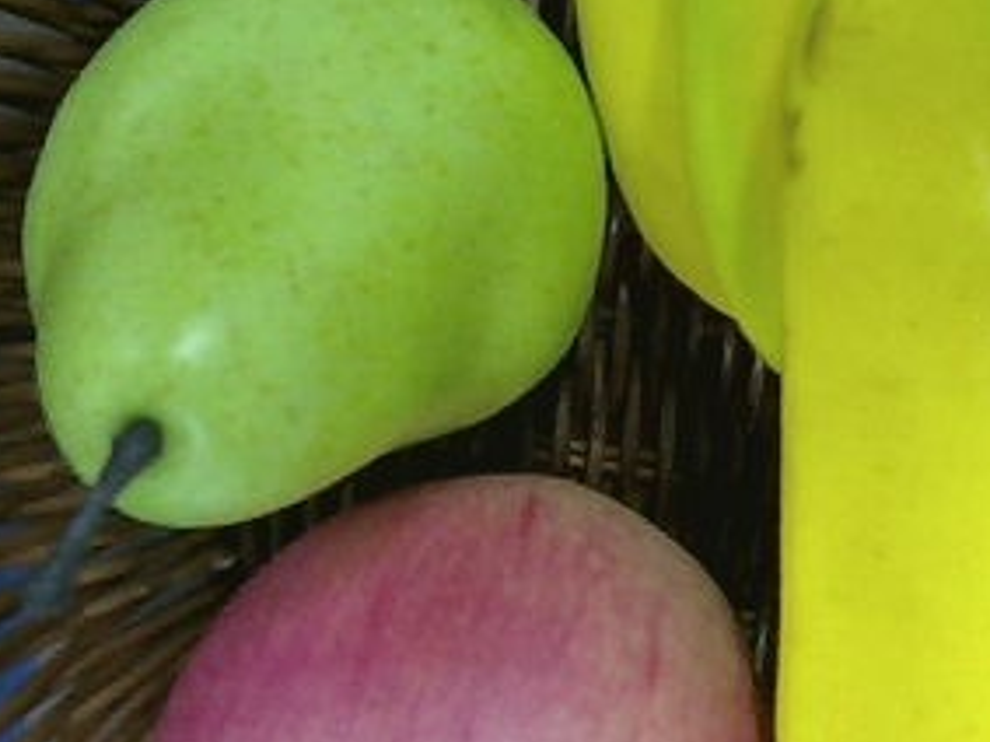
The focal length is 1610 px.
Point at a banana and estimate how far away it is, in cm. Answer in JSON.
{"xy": [949, 197], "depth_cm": 16.0}
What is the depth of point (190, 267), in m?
0.168
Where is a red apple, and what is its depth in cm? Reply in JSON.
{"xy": [460, 740], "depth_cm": 18.8}
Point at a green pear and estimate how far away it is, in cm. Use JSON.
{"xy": [313, 232], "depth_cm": 17.4}
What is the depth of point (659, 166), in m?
0.208
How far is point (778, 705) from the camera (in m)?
0.194
